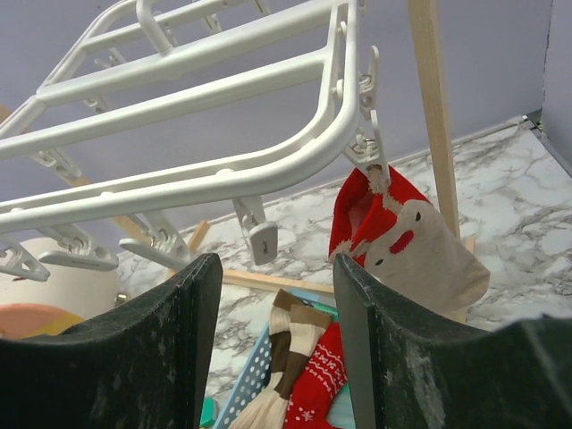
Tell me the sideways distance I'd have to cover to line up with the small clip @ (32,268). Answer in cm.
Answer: Left by 20.3 cm
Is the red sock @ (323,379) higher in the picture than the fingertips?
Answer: No
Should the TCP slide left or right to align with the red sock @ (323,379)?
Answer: Right
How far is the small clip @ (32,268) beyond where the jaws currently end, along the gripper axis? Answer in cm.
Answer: About 7.0 cm
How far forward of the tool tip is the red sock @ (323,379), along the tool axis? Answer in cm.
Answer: About 5.5 cm
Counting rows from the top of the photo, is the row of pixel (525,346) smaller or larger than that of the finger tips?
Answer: Larger
